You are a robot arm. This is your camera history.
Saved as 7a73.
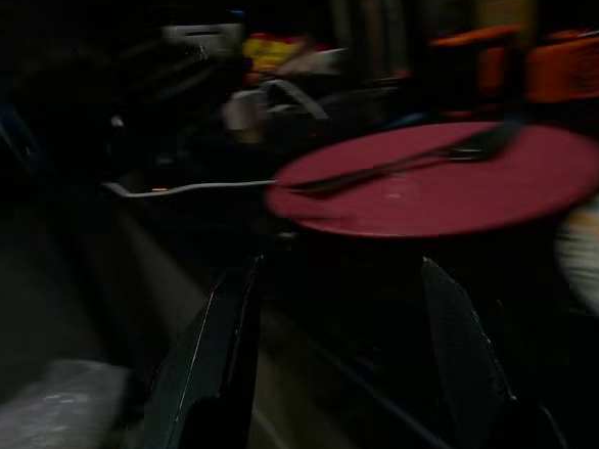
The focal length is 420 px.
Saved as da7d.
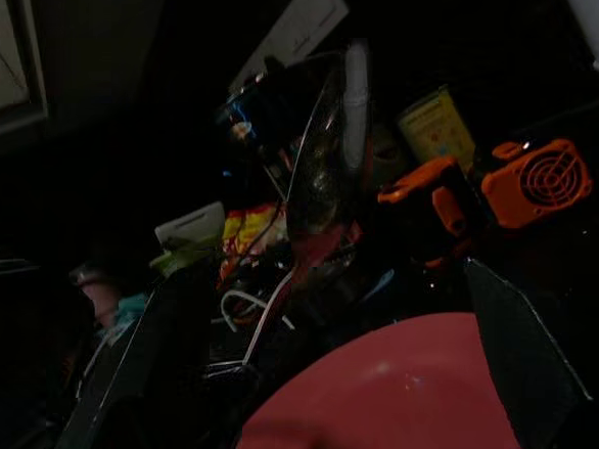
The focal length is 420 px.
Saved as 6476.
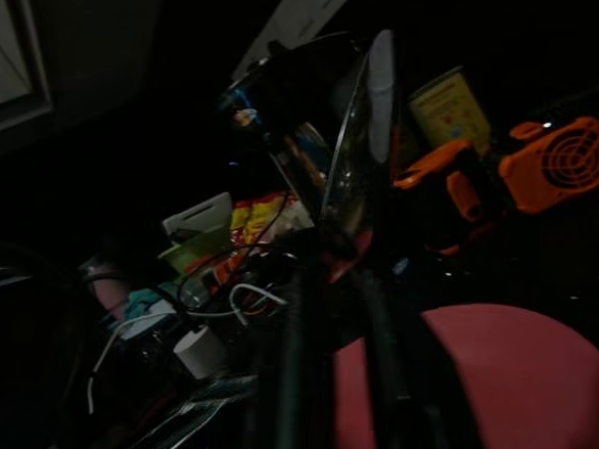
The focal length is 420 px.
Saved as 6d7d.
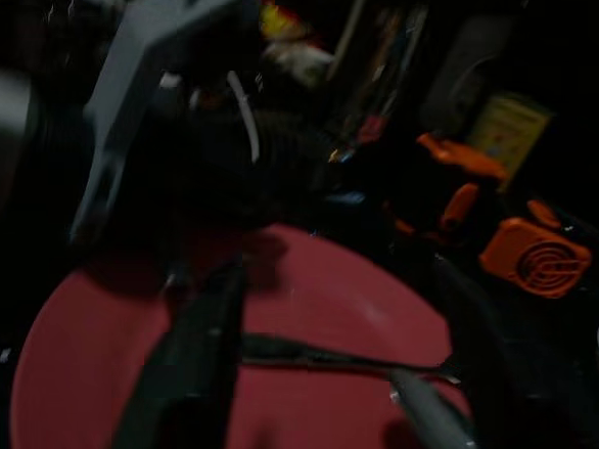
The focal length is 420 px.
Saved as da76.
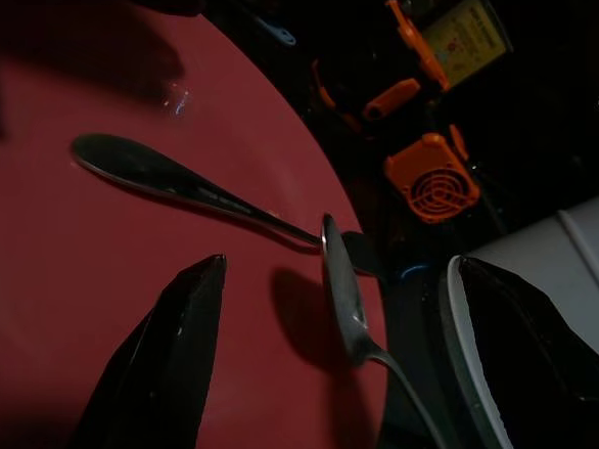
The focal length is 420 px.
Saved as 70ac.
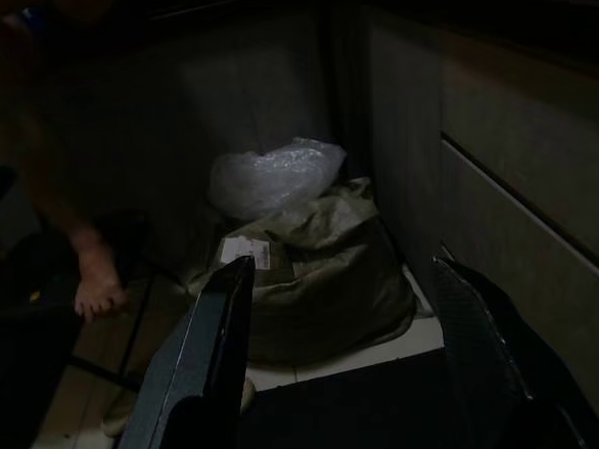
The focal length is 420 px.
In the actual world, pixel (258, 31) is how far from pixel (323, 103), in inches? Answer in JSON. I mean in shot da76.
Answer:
{"result_in": 2.9}
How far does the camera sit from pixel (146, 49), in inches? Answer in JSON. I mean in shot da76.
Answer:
{"result_in": 6.6}
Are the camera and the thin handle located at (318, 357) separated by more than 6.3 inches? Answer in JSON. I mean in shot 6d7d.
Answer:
{"result": true}
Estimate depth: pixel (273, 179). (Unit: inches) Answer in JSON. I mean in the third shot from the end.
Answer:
{"result_in": 14.5}
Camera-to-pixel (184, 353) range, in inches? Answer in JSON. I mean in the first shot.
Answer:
{"result_in": 2.7}
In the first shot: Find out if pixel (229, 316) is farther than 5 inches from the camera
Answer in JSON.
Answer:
{"result": false}
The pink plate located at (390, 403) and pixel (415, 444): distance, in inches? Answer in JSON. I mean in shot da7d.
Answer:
{"result_in": 1.5}
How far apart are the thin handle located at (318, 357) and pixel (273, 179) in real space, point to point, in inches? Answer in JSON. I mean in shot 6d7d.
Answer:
{"result_in": 7.8}
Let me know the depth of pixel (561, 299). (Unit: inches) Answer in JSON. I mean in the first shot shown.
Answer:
{"result_in": 5.9}
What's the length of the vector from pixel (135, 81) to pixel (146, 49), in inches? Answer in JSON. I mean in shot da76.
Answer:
{"result_in": 0.6}
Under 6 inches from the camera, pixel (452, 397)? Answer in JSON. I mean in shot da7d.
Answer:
{"result": false}
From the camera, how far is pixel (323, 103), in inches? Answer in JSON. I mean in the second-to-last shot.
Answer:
{"result_in": 13.1}
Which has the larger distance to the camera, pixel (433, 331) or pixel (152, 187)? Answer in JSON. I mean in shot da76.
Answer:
{"result": "pixel (433, 331)"}
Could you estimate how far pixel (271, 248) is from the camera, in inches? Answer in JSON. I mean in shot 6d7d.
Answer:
{"result_in": 10.6}
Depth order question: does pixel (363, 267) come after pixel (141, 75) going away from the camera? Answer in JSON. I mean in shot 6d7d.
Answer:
{"result": true}
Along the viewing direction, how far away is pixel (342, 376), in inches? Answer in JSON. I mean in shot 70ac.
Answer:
{"result_in": 34.7}
